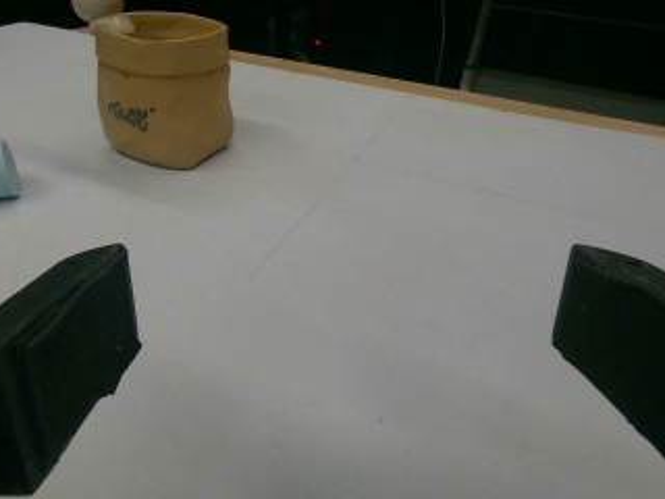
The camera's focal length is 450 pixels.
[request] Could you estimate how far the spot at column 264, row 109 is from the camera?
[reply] 36.6 cm
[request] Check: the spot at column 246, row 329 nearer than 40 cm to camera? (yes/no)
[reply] yes
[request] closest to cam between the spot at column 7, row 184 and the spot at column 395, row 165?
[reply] the spot at column 7, row 184
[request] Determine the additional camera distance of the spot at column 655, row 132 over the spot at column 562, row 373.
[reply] 23.4 cm
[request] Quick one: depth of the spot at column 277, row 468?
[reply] 13.6 cm
